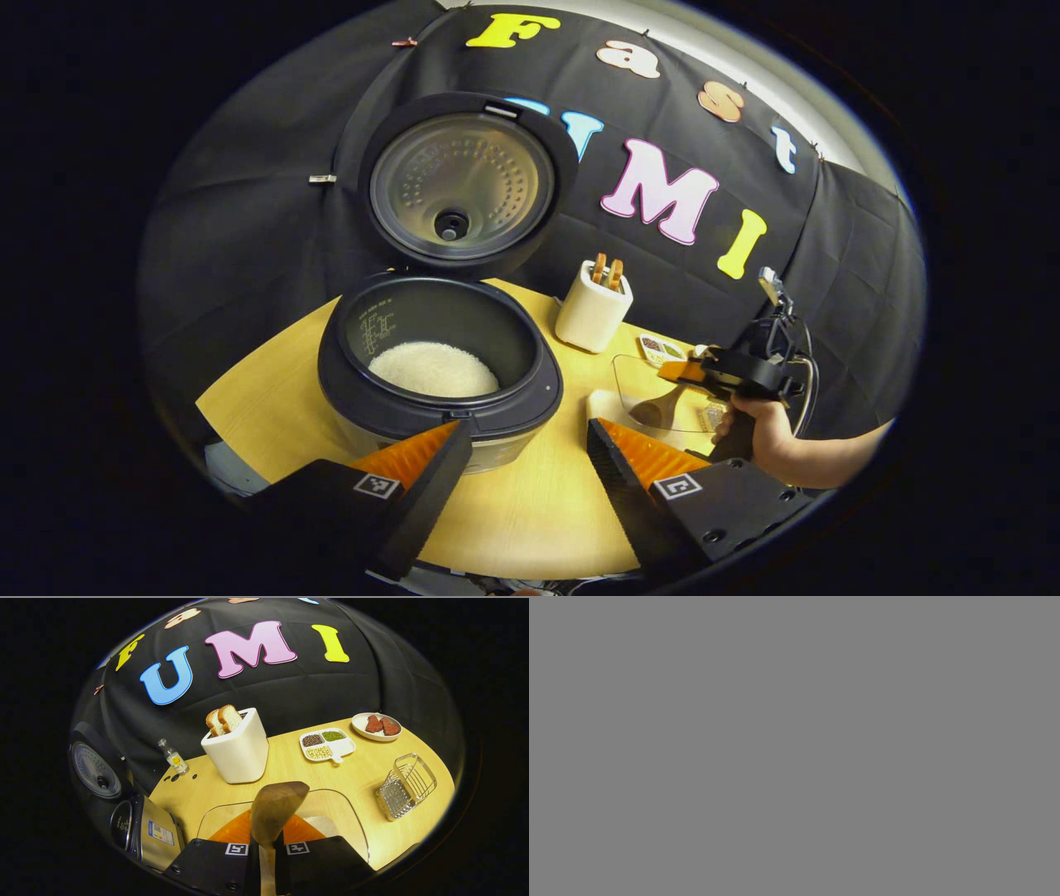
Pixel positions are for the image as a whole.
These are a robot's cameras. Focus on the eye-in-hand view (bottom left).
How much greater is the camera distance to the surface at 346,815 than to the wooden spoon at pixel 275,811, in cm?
12 cm
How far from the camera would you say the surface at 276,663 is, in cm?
46 cm
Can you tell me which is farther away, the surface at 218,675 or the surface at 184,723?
the surface at 184,723
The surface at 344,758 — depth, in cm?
32 cm
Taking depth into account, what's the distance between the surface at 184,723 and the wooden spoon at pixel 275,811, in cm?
64 cm
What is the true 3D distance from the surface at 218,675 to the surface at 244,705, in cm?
19 cm
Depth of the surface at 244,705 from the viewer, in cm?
55 cm
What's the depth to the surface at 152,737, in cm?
53 cm
